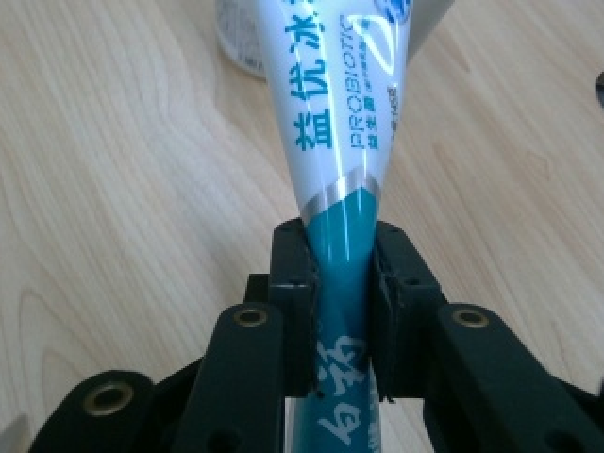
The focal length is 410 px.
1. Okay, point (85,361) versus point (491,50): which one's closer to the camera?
Of point (85,361) and point (491,50), nearest the camera position is point (85,361).
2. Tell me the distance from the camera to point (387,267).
The range from the camera to point (387,267) is 84 mm.
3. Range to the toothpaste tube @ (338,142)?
The scene depth at the toothpaste tube @ (338,142) is 88 mm.
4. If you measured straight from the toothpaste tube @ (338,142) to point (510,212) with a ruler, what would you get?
The 3D distance between the toothpaste tube @ (338,142) and point (510,212) comes to 186 mm.
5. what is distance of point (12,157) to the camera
The camera is separated from point (12,157) by 193 mm.
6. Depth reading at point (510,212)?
Point (510,212) lies at roughly 236 mm from the camera.
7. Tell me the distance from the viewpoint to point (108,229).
From the viewpoint of this photo, point (108,229) is 192 mm away.
